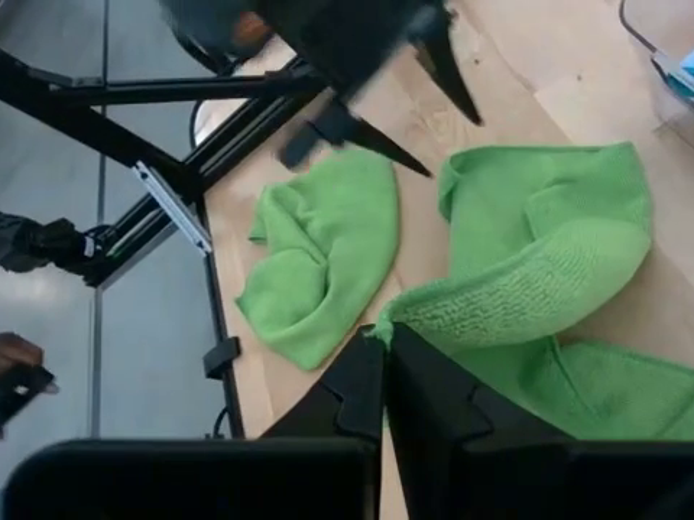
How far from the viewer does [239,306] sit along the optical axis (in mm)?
548

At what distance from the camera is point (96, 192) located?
2834 millimetres

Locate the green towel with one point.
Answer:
(427,325)

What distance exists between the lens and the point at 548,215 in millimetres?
376

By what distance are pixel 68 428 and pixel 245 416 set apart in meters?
2.247

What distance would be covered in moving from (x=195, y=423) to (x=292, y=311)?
1.498 m

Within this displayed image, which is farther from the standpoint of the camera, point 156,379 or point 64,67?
point 64,67

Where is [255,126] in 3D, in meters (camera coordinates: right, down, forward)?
(-0.128, -0.186, 0.647)

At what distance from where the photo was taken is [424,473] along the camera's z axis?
7.3 cm

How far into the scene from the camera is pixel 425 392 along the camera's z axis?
2.82 inches

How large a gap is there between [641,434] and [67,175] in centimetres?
362.5

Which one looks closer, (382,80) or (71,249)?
(382,80)

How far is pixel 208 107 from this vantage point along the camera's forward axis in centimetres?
74.9

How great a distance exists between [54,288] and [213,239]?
2.753 meters

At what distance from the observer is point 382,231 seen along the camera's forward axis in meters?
0.461

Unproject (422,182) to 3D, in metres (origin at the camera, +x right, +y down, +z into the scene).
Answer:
(0.076, -0.078, 0.476)

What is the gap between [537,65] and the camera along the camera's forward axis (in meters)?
0.447

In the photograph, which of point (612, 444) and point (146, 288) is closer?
point (612, 444)
